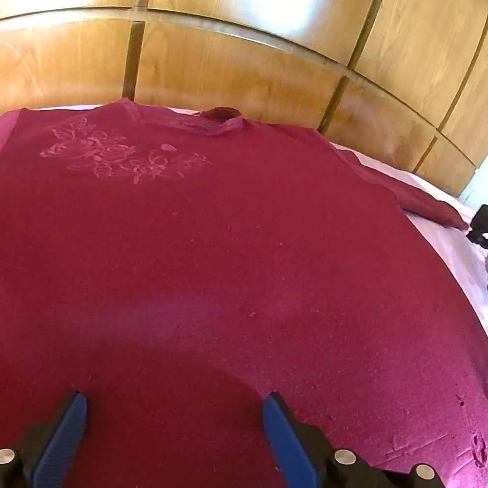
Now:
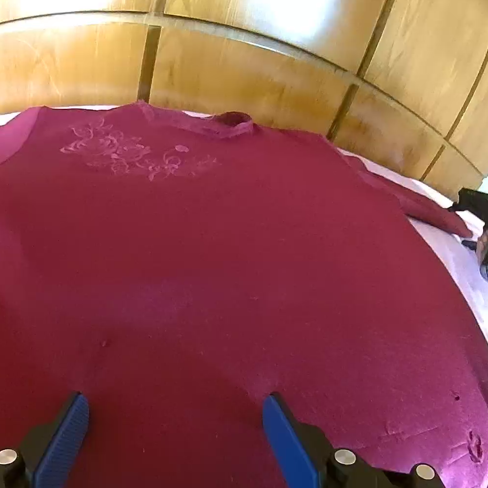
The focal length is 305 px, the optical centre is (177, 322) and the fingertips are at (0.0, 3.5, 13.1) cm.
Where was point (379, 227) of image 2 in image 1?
[377, 223]
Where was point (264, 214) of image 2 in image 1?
[257, 214]
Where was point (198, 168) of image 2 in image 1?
[186, 167]
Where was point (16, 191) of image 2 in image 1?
out of view
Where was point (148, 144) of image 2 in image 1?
[132, 144]
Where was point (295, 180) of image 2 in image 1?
[288, 177]
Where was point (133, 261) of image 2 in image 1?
[117, 273]
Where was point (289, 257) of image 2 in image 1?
[286, 260]
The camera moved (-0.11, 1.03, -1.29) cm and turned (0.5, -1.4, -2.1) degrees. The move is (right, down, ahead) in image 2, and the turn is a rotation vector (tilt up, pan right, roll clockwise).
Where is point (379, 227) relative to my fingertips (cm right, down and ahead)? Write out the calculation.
Same point in image 1: (377, 223)
Lens distortion: too large to triangulate
Depth by eye ≈ 23.7 cm
Right of the camera ≈ 19.7 cm
Down from the camera ≈ -9.3 cm
Offset = (right, down, depth) - fingertips = (19.7, -9.3, 23.7) - (0.0, 3.5, 13.1) = (19.7, -12.8, 10.6) cm
Between the fingers? no
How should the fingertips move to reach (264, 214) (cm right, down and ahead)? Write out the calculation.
Same point in image 1: (257, 214)
Lens distortion: too large to triangulate
Depth by eye ≈ 20.8 cm
Right of the camera ≈ 6.4 cm
Down from the camera ≈ -8.0 cm
Offset = (right, down, depth) - fingertips = (6.4, -8.0, 20.8) - (0.0, 3.5, 13.1) = (6.4, -11.5, 7.7) cm
Between the fingers? no
